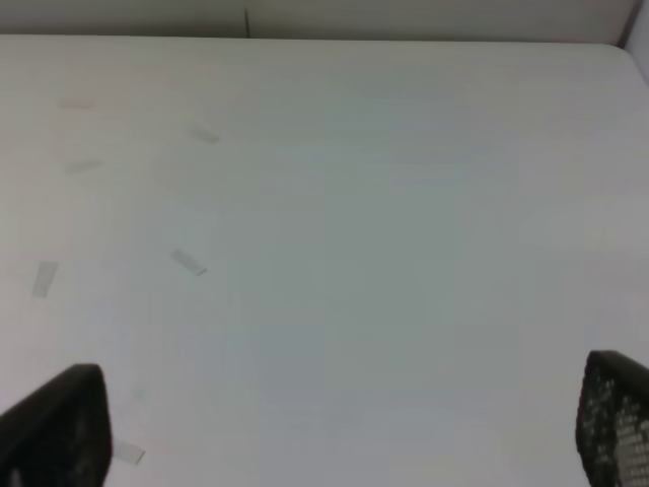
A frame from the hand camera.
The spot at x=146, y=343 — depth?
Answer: Its depth is about 43.5 cm.
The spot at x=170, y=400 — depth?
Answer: Its depth is about 40.7 cm.
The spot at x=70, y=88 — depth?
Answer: Its depth is about 62.0 cm.
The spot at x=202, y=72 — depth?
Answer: Its depth is about 64.7 cm.
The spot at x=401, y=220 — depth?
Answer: Its depth is about 51.8 cm.
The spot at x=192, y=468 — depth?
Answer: Its depth is about 37.9 cm.
